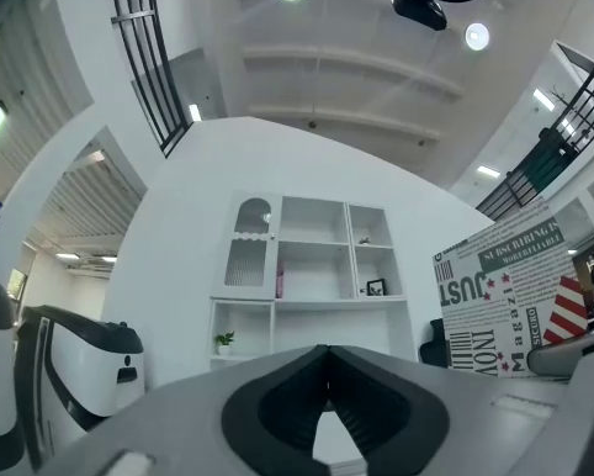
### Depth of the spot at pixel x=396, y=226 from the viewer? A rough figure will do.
140 centimetres

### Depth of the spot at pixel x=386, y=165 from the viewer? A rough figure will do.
185 centimetres

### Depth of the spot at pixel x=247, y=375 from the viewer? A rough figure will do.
7 centimetres

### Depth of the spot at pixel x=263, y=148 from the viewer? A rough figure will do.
191 centimetres

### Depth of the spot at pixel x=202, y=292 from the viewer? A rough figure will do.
112 centimetres

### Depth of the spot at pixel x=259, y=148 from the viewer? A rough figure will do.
191 centimetres

